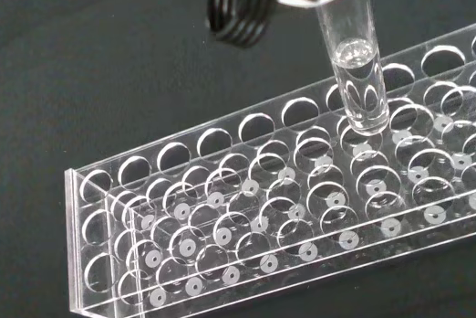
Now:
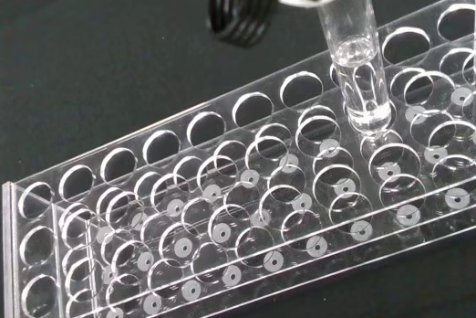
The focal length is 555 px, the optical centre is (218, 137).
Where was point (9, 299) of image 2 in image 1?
[73, 274]
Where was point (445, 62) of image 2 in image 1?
[474, 78]
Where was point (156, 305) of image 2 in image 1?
[197, 288]
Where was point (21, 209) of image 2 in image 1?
[82, 194]
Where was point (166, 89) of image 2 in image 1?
[206, 90]
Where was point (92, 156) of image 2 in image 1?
[148, 149]
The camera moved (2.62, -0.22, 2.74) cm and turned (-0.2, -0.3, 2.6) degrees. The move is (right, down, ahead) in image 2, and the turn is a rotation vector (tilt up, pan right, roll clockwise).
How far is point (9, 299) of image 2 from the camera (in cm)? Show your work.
In image 1: (73, 274)
Lens distortion: small
With the camera's turn undone = (73, 274) rotated by (0.2, 0.3, -2.6) degrees = (83, 278)
Disparity in x = 83 - 9 = 74 px
Pixels from centre = 83 - 218 = -135 px
Depth = (focal length * move right - pixels from centre * move ahead) / disparity = (555 * 2.62 - (-135) * 2.74) / 74 = (1454.1 - (-369.9)) / 74 = 1824 / 74 = 24.6 cm
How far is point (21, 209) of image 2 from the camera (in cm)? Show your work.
In image 1: (82, 194)
Lens distortion: small
With the camera's turn undone = (82, 194) rotated by (0.2, 0.3, -2.6) degrees = (88, 198)
Disparity in x = 88 - 21 = 67 px
Pixels from centre = 88 - 218 = -130 px
Depth = (focal length * move right - pixels from centre * move ahead) / disparity = (555 * 2.62 - (-130) * 2.74) / 67 = (1454.1 - (-356.2)) / 67 = 1810.3 / 67 = 27.0 cm
